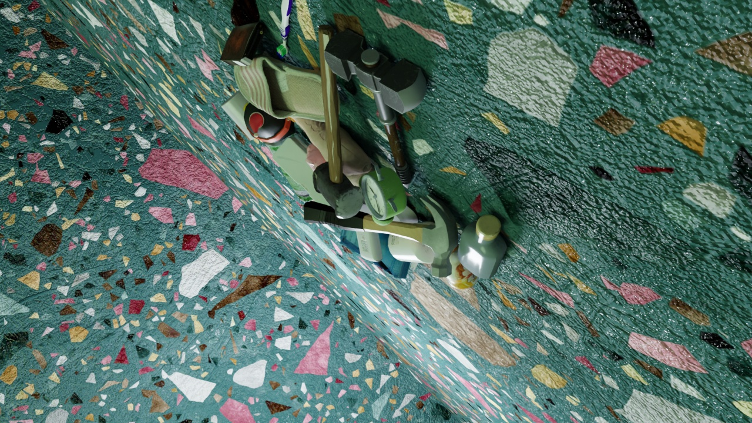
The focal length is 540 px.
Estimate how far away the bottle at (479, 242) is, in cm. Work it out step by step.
Edge pixels: (483, 215), (483, 279)
True size across the view ~ 10.0 cm
Size in pixels = 279 - 215 = 64 px
Distance from the camera = focal length * true size / size in pixels = 540 * 10.0 / 64 = 84.4 cm
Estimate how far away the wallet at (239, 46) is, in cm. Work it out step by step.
Edge pixels: (251, 23), (234, 65)
True size across the view ~ 7.9 cm
Size in pixels = sqrt((251 - 234)**2 + (65 - 23)**2) = 45 px
Distance from the camera = focal length * true size / size in pixels = 540 * 7.9 / 45 = 94.8 cm
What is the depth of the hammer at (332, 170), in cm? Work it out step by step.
Edge pixels: (319, 27), (353, 217)
True size across the view ~ 29.6 cm
Size in pixels = sqrt((353 - 319)**2 + (217 - 27)**2) = 193 px
Distance from the camera = focal length * true size / size in pixels = 540 * 29.6 / 193 = 82.8 cm
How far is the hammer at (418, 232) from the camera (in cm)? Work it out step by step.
Edge pixels: (303, 204), (451, 268)
True size across the view ~ 29.0 cm
Size in pixels = sqrt((451 - 303)**2 + (268 - 204)**2) = 161 px
Distance from the camera = focal length * true size / size in pixels = 540 * 29.0 / 161 = 97.3 cm
